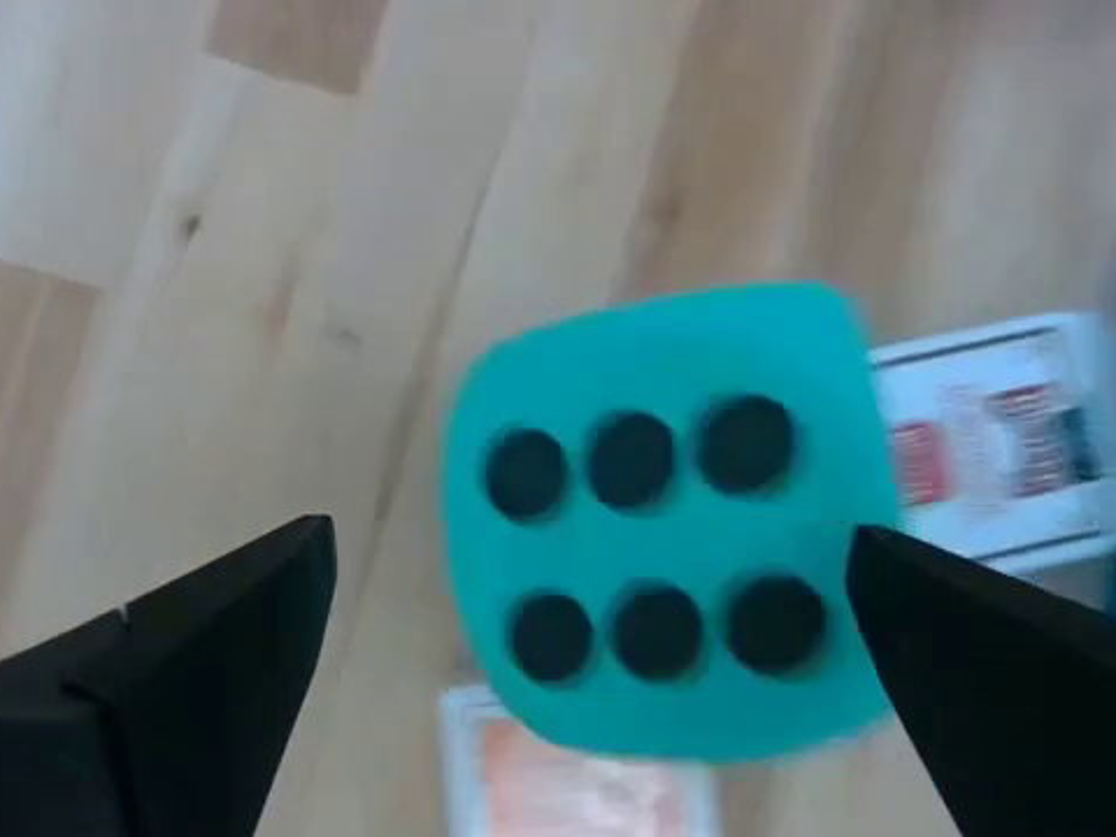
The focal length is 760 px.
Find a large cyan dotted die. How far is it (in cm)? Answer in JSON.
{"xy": [670, 473], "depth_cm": 12.1}
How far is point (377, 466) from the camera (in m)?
0.211
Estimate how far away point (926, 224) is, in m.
0.220
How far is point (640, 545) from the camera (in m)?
0.122
